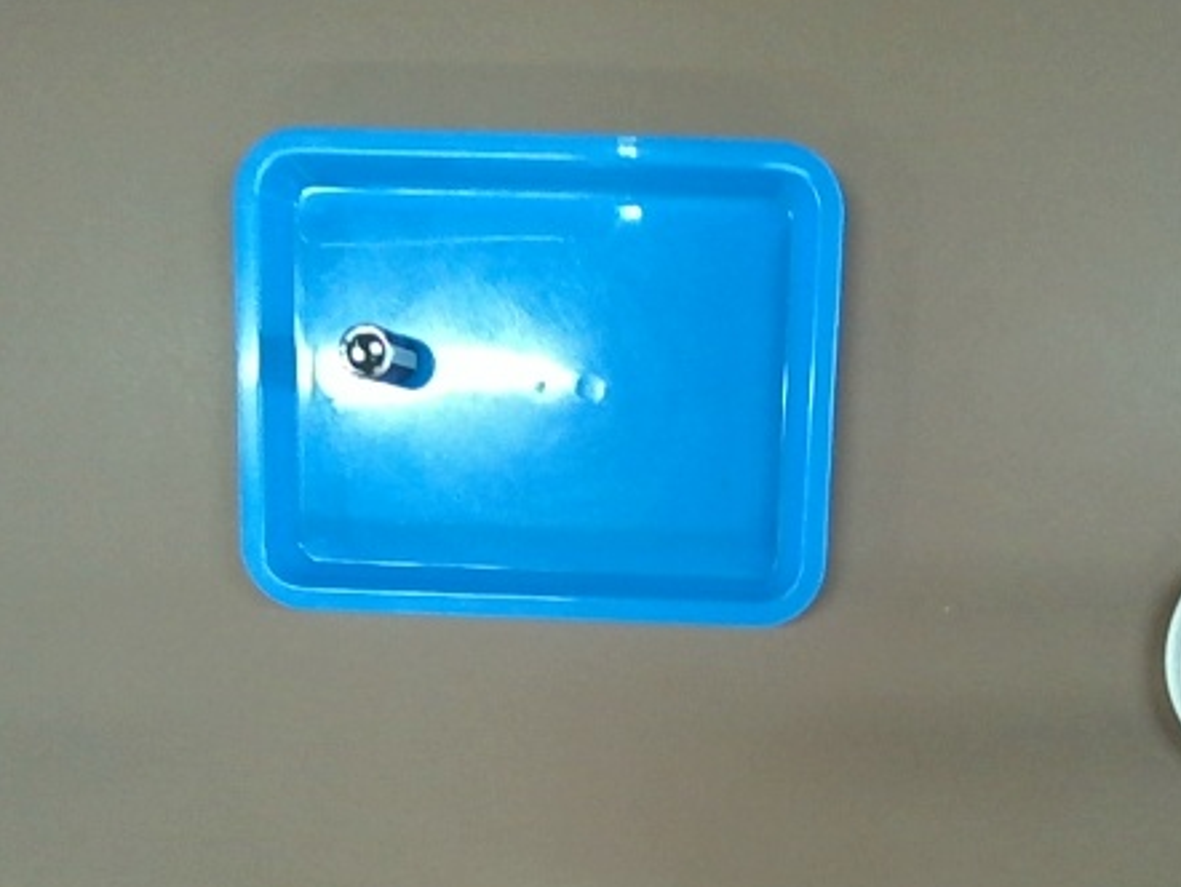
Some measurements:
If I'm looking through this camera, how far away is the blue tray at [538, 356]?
23.6 in.
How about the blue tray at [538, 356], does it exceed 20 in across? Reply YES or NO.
NO.
